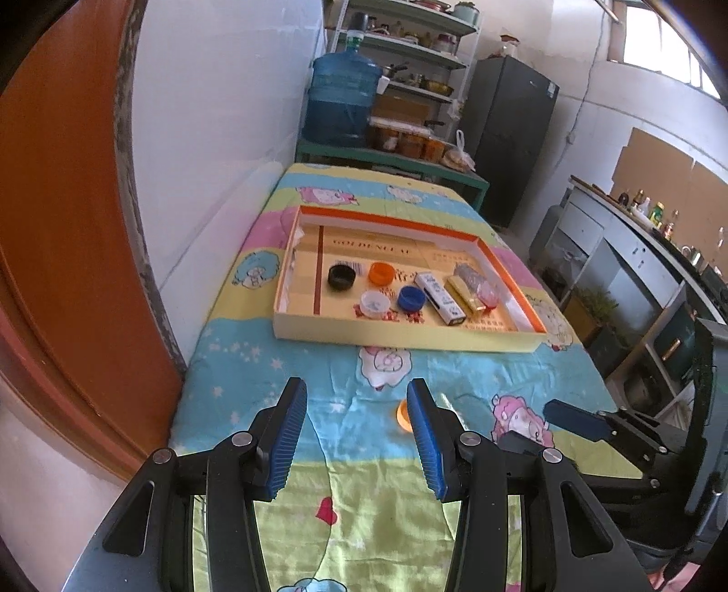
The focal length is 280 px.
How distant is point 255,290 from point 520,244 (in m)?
2.370

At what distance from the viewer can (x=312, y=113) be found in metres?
0.863

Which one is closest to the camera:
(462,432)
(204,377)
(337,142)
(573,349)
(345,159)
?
(462,432)

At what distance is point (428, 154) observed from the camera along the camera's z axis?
3.383ft

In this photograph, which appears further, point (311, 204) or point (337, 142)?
point (337, 142)

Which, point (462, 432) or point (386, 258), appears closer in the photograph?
point (462, 432)

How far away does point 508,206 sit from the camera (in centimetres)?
203.4

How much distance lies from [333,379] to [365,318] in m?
0.081

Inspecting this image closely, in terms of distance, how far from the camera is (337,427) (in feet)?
0.635

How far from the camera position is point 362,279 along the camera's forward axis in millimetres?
326

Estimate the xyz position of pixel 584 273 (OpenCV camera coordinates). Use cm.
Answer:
(117.5, -20.3, 110.5)

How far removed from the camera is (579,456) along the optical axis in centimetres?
19.6

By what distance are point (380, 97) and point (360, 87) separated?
14.6 cm

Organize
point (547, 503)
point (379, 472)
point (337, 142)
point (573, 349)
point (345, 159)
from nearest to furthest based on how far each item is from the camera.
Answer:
point (547, 503)
point (379, 472)
point (573, 349)
point (337, 142)
point (345, 159)

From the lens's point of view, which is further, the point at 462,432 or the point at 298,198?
the point at 298,198

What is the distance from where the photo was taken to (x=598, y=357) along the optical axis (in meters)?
0.971

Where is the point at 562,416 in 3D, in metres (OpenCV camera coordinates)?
(0.147, 0.075, 0.153)

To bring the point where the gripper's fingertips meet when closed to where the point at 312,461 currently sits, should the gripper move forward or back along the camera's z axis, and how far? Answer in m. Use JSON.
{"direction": "forward", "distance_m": 0.040}

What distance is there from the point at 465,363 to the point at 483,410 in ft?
0.176

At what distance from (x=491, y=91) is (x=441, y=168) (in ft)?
4.156

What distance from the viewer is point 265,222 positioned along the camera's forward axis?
0.397m

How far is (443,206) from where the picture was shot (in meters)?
0.633

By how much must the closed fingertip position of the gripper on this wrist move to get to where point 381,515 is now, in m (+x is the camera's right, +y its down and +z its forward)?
(0.015, 0.099, 0.019)

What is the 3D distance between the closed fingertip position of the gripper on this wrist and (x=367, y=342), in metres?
0.123

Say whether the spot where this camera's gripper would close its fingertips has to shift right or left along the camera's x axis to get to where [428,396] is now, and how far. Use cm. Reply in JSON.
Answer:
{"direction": "right", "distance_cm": 2.7}

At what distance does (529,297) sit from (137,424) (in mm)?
508

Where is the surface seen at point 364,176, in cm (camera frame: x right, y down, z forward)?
(1.5, -36.2, 68.6)
